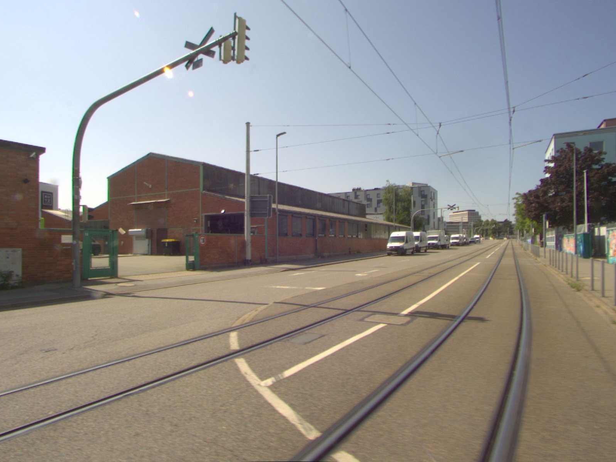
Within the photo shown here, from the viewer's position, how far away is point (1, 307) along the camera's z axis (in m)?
9.90

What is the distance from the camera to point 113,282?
1490 cm

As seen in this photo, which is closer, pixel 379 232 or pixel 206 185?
pixel 206 185

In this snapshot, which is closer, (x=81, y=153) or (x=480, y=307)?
(x=480, y=307)

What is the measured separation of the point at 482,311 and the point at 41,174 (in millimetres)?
15561

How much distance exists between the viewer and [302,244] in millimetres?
32371

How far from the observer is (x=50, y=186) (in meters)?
53.8

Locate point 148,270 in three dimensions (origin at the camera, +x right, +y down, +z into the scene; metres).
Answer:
(-8.78, 2.06, 20.23)

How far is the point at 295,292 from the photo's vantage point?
12.4 metres

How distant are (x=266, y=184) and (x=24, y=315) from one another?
30.9 m

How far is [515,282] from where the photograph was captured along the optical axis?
46.9ft

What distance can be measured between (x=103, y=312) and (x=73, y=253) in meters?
7.71

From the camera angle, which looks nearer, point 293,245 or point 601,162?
point 293,245

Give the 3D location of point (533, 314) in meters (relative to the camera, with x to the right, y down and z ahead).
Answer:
(4.67, 1.67, 8.11)

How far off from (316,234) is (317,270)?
11466mm

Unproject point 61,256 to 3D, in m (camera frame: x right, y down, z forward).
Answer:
(-9.83, 0.97, 14.52)

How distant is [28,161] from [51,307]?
6797mm

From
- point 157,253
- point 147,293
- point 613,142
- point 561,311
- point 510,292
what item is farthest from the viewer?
point 613,142

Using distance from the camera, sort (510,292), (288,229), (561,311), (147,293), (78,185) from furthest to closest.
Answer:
1. (288,229)
2. (78,185)
3. (147,293)
4. (510,292)
5. (561,311)

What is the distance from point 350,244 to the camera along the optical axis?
42.2 metres

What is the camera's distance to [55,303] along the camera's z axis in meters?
10.7

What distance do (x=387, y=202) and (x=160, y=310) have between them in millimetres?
68722

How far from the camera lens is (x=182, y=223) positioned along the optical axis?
31.5 m
